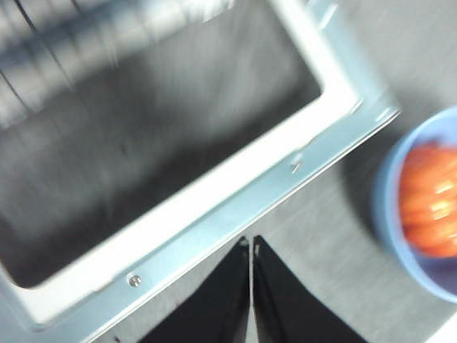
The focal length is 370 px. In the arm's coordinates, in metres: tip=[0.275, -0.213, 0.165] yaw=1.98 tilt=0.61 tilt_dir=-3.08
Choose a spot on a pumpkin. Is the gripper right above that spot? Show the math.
Pumpkin: pixel (452, 196)
Going straight down, the gripper lands at: (215, 235)
Offset right in the picture ≈ 0.161 m
Offset up in the picture ≈ 0.025 m
Picture right, in the arm's axes = (cos(yaw), sin(yaw)) = (cos(1.98), sin(1.98)) = (-0.398, 0.917)
Picture up, in the arm's axes = (-sin(yaw), cos(yaw)) = (-0.917, -0.398)
Move = offset right * picture right + offset up * picture up = 0.161 * (-0.398, 0.917) + 0.025 * (-0.917, -0.398) = (-0.087, 0.138) m
New position = tip + move = (0.275, -0.213) + (-0.087, 0.138) = (0.188, -0.075) m
Distance to move = sqrt((-0.087)^2 + 0.138^2) = 0.163 m
Lined up (within 0.02 m)? 0.163 >= 0.02, so no
